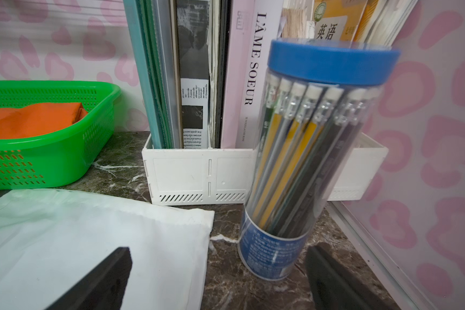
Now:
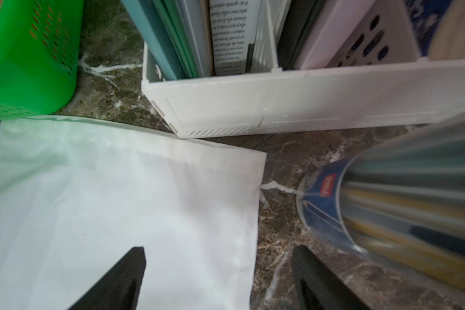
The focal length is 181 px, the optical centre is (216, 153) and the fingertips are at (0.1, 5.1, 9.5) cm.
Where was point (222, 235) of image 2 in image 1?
[175, 275]
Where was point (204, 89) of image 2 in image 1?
[174, 155]
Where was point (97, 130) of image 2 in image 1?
[91, 196]
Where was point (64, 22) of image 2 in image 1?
[97, 140]
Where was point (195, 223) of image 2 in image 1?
[155, 266]
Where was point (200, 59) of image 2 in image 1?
[174, 142]
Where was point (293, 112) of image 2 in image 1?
[227, 180]
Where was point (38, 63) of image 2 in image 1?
[75, 151]
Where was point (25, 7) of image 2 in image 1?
[89, 123]
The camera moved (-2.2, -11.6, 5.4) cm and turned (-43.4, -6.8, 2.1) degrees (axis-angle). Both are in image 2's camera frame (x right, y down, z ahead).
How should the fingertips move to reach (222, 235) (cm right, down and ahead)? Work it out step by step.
In image 1: (175, 275)
Lens distortion: small
Without the rotation = (175, 275) rotated by (43.4, 6.8, -2.1) degrees = (204, 123)
Shift in y = 123 - 235 = -112 px
Pixels from centre = 123 - 153 = -30 px
Depth = (focal length × move down - pixels from centre × move ahead) / shift = (181 × (-11.6) - (-30) × 5.4) / (-112) = (-2099.6 - (-162)) / (-112) = -1937.6 / (-112) = 17.3 cm
Right of the camera ≈ 0.6 cm
Down from the camera ≈ 7.2 cm
From the fingertips = (right, down, depth) - fingertips = (0.6, 7.2, 17.3) - (0.1, 5.1, 9.5) = (0.5, 2.1, 7.8) cm
Would the fingertips close on that exact spot? no
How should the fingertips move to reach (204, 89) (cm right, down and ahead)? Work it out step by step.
In image 1: (174, 155)
Lens distortion: small
Without the rotation = (174, 155) rotated by (43.4, 6.8, -2.1) degrees = (184, -10)
Shift in y = -10 - 89 = -99 px
Pixels from centre = -10 - 153 = -163 px
Depth = (focal length × move down - pixels from centre × move ahead) / shift = (181 × (-11.6) - (-163) × 5.4) / (-99) = (-2099.6 - (-880.2)) / (-99) = -1219.4 / (-99) = 12.3 cm
Right of the camera ≈ -0.8 cm
Down from the camera ≈ -4.1 cm
From the fingertips = (right, down, depth) - fingertips = (-0.8, -4.1, 12.3) - (0.1, 5.1, 9.5) = (-0.9, -9.2, 2.8) cm
Would the fingertips close on that exact spot? no
